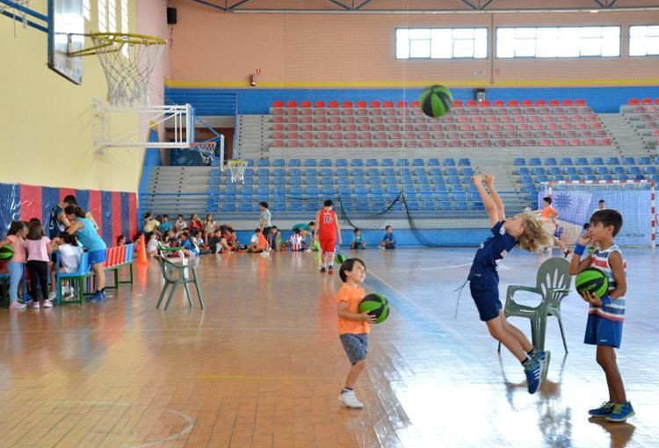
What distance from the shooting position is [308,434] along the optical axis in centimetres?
466

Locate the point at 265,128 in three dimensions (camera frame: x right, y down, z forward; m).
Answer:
(-2.94, -4.40, 31.10)

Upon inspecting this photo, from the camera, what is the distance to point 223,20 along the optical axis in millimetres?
31172

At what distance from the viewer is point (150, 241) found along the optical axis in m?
20.8

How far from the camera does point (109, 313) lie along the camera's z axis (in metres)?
10.1

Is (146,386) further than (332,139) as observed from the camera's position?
No

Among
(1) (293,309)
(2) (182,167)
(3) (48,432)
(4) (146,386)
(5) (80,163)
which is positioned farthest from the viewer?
(2) (182,167)

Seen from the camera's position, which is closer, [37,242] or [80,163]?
[37,242]

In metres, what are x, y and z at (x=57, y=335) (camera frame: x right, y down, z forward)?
(-3.39, 1.38, 8.35)

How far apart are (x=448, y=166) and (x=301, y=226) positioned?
780 cm

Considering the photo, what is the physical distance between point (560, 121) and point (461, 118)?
15.0 ft

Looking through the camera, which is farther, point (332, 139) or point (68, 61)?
point (332, 139)

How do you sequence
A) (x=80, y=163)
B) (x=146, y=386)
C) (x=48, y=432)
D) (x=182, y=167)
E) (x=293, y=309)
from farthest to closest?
(x=182, y=167)
(x=80, y=163)
(x=293, y=309)
(x=146, y=386)
(x=48, y=432)

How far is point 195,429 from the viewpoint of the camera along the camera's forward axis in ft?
15.6

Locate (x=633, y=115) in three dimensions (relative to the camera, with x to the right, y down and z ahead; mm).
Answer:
(14332, -5122, 31971)

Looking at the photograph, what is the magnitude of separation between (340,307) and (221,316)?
15.6ft

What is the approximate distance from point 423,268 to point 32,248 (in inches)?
380

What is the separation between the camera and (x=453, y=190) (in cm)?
2773

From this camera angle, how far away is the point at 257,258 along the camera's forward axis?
2049 centimetres

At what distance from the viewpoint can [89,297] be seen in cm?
1169

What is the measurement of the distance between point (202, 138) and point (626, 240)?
1994 centimetres

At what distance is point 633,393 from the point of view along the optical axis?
571 cm

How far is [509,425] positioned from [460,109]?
93.0ft
